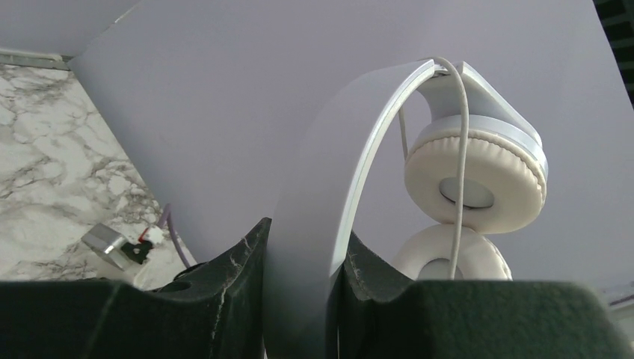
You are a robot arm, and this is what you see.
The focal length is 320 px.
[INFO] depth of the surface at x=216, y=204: 789 millimeters.
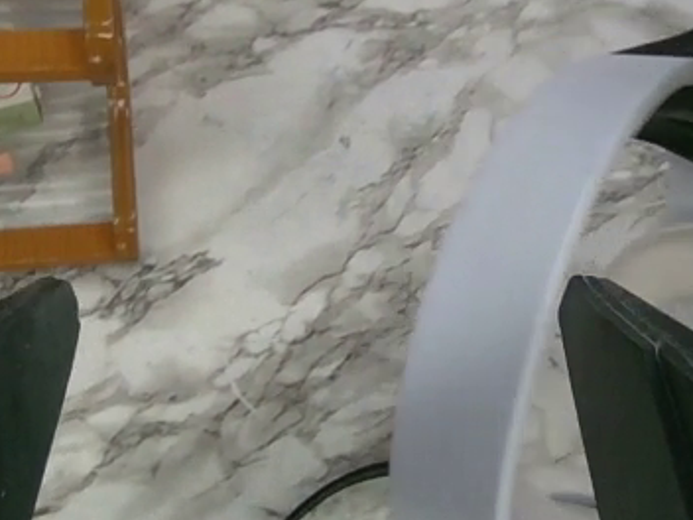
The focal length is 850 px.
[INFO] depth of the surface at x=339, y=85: 517 millimeters.
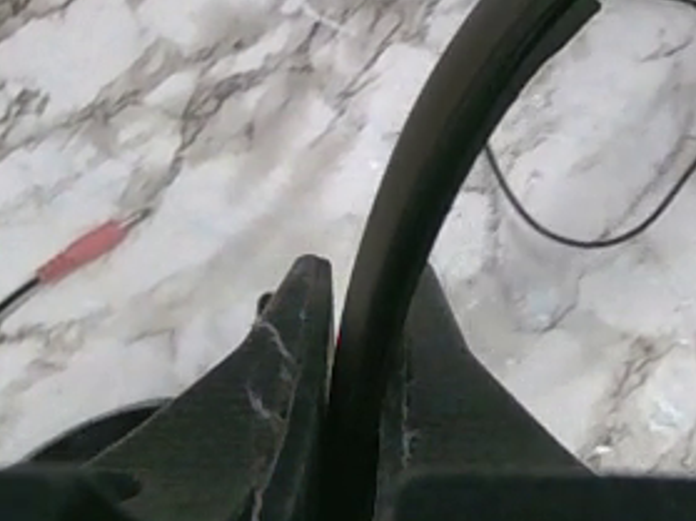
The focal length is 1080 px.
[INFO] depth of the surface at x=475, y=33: 98 millimeters.
